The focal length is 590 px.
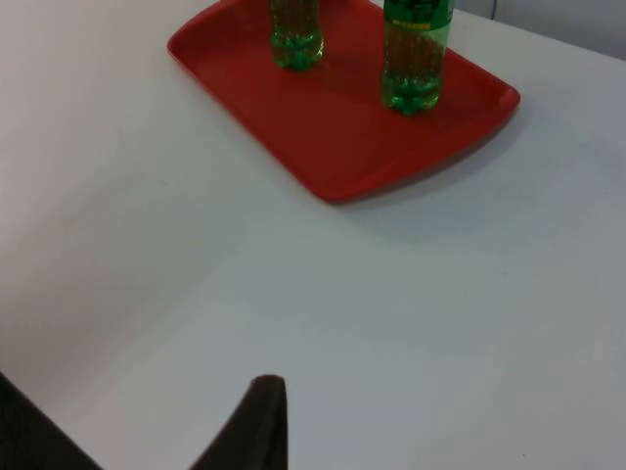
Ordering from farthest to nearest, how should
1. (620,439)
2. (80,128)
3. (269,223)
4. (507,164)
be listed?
(80,128)
(507,164)
(269,223)
(620,439)

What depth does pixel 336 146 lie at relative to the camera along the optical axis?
23.68 inches

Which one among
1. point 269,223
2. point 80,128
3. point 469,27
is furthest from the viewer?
point 469,27

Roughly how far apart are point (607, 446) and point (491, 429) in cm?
7.4

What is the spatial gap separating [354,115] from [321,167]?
0.090 meters

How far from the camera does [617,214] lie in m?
0.529

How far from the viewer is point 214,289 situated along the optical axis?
0.493m

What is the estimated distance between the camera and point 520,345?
44.5 centimetres

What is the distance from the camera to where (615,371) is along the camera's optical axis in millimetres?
429

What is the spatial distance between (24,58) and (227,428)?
0.785 meters

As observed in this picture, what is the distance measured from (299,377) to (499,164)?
0.974ft

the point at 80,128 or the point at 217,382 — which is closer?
the point at 217,382

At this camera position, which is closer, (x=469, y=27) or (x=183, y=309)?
(x=183, y=309)

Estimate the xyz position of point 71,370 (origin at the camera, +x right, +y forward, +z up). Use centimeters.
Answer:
(-17.9, 44.9, -8.8)

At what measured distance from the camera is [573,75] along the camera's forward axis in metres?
0.668

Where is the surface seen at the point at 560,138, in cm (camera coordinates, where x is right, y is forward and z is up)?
(24.8, 59.9, 11.3)

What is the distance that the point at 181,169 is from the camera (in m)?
0.594

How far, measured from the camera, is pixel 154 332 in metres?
0.468

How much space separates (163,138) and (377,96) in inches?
9.20

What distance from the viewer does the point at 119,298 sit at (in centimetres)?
49.2

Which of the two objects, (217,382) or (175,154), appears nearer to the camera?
(217,382)

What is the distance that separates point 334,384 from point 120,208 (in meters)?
0.272

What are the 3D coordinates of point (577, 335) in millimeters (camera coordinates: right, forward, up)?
(198, 449, -62)
